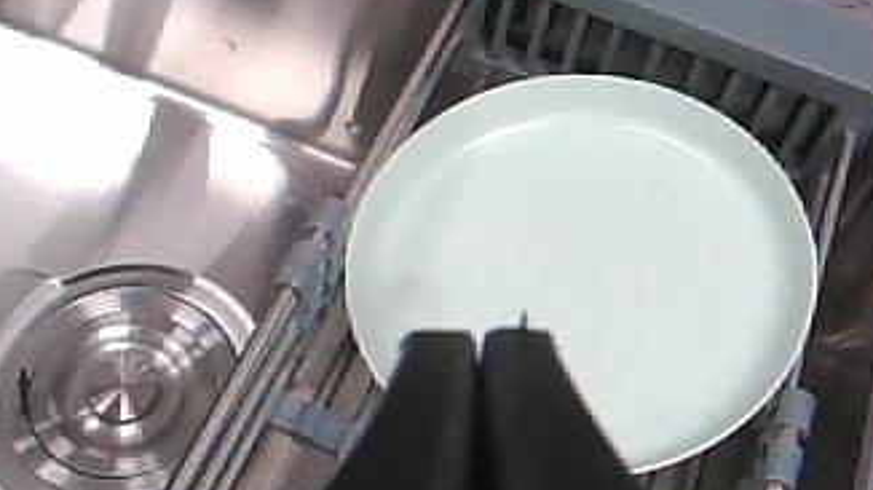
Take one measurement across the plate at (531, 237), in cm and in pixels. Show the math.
Actual span ≈ 17.8 cm
Edge pixels: (373, 182), (805, 333)
Apparent span = √((805 − 373)² + (333 − 182)²) = 458 px
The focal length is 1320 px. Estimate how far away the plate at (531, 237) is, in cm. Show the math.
Depth = focal length × actual span ÷ apparent span = 1320 × 17.8 ÷ 458 = 51.3 cm
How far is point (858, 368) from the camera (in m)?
0.474
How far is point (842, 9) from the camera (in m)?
0.574
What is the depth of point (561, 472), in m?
0.090
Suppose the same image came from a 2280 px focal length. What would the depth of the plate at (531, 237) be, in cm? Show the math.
Depth = focal length × actual span ÷ apparent span = 2280 × 17.8 ÷ 458 = 88.6 cm
